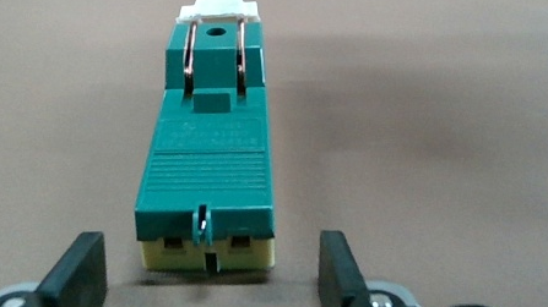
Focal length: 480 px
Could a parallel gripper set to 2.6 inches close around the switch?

yes

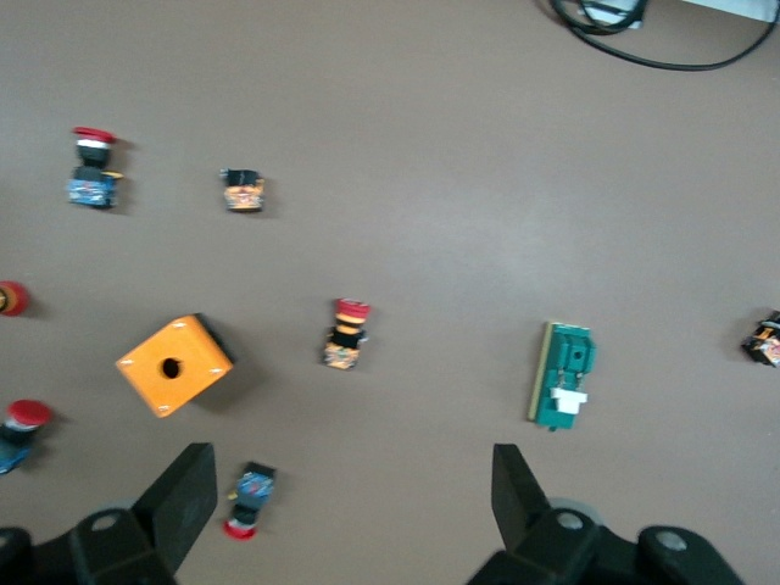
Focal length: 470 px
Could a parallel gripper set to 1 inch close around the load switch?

no

